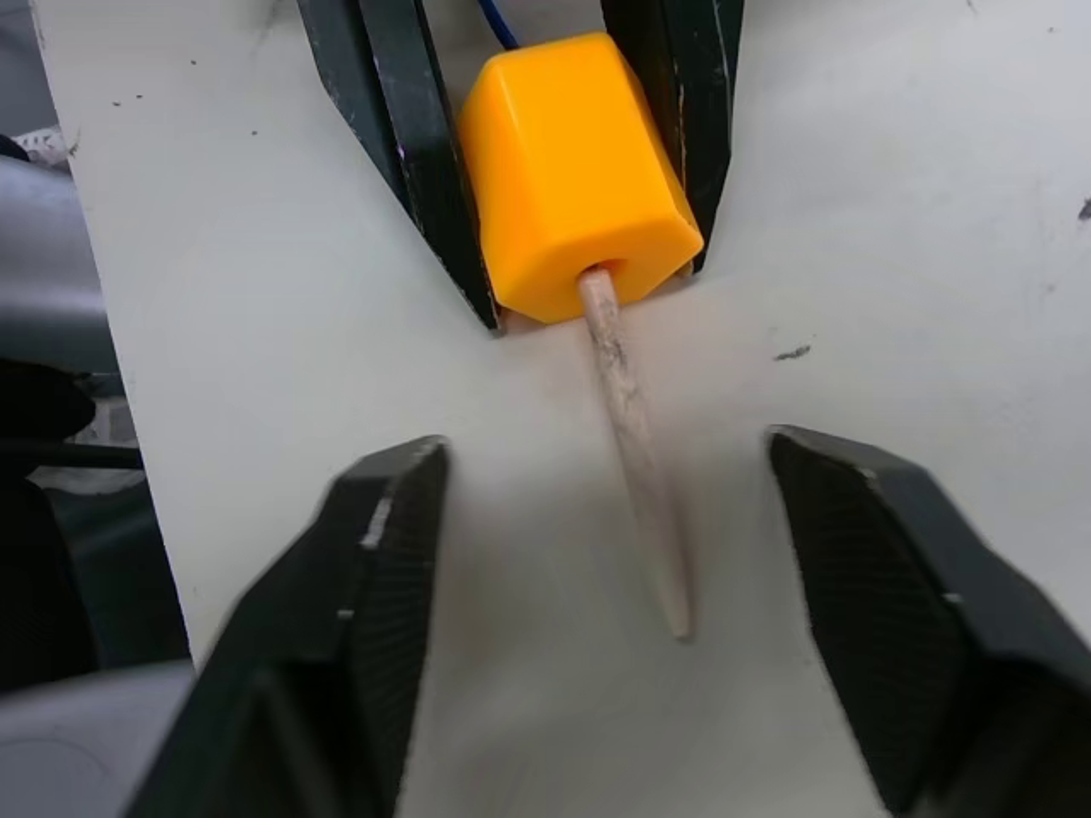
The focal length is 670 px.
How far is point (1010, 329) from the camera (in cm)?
11.0
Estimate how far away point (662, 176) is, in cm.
8.9
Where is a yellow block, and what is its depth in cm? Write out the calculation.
Position in the image: (577, 188)
Endpoints: (536, 46), (597, 262)
Size in pixels = √((597 − 536)² + (262 − 46)²) = 224 px
True size ≈ 3.2 cm
Depth = focal length × true size / size in pixels = 670 × 3.2 / 224 = 9.6 cm
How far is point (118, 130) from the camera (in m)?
0.120
